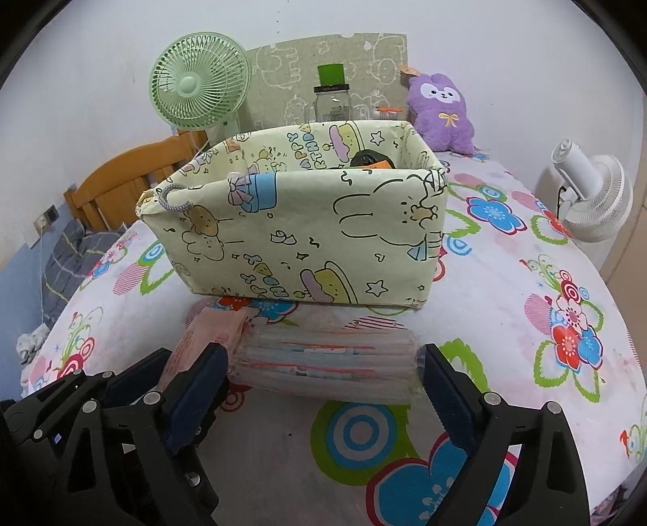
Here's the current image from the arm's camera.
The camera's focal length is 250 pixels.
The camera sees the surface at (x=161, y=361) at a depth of 0.123 m.
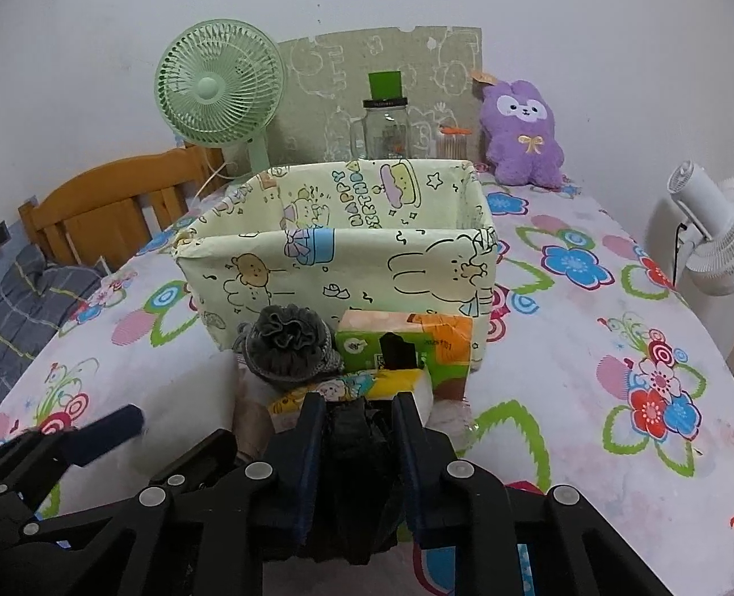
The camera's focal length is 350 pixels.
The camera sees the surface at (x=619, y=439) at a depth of 0.157 m.
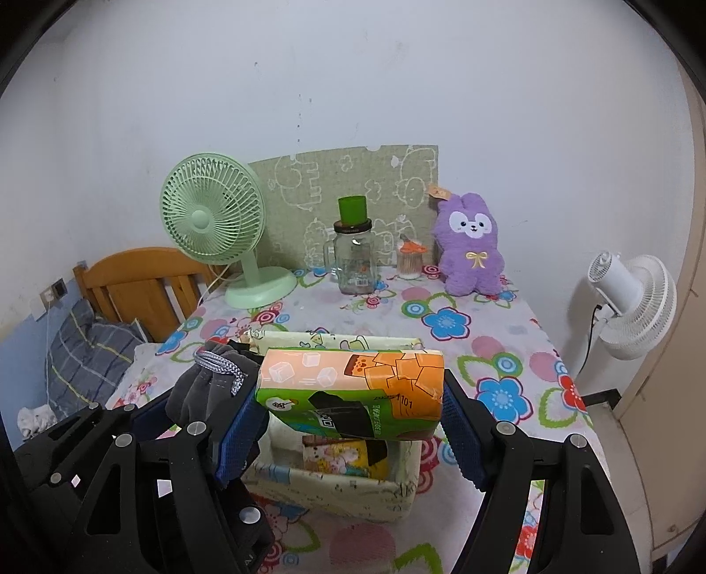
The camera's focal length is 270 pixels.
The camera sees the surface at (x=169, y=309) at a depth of 0.809 m.
